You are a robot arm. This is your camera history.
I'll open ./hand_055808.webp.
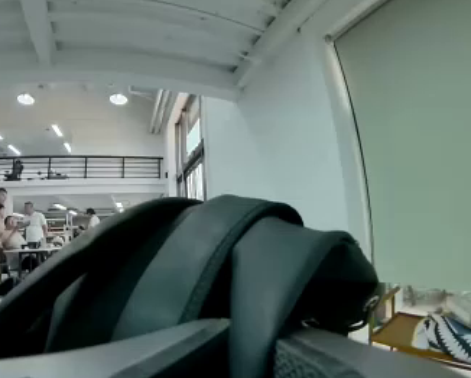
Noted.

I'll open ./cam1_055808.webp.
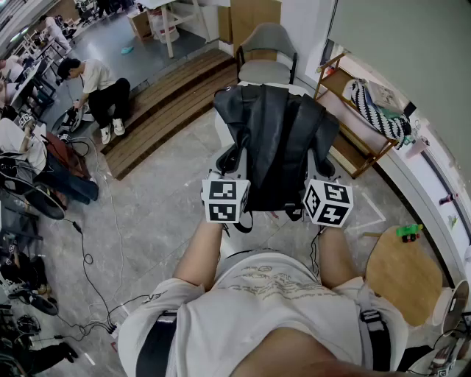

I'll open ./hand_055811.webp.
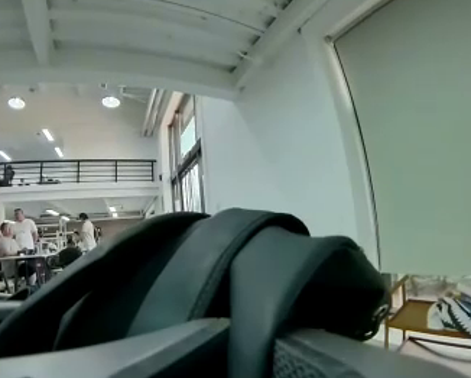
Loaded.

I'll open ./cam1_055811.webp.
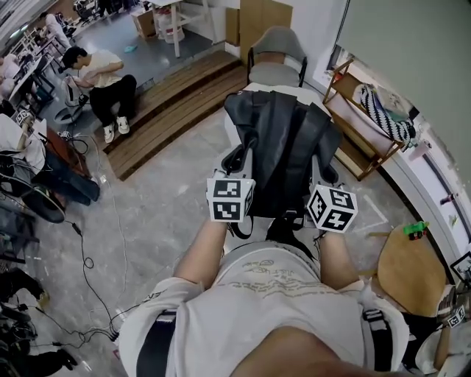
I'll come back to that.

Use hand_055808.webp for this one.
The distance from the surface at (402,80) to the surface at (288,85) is 0.88 m.
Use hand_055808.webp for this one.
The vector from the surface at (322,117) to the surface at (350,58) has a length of 0.54 m.
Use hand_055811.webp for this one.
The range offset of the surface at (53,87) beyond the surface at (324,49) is 3.74 m.
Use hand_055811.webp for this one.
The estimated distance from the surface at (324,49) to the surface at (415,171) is 1.10 m.
